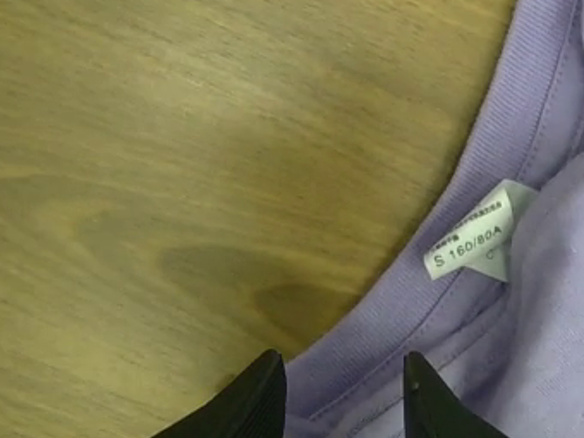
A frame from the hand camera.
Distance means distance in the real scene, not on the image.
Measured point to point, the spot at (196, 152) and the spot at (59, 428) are 8.1 cm apart.
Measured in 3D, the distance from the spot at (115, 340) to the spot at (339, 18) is 9.8 cm.
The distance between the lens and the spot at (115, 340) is 17.6 cm.
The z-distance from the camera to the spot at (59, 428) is 17.8 cm.
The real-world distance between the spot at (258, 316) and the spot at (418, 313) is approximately 4.1 cm.
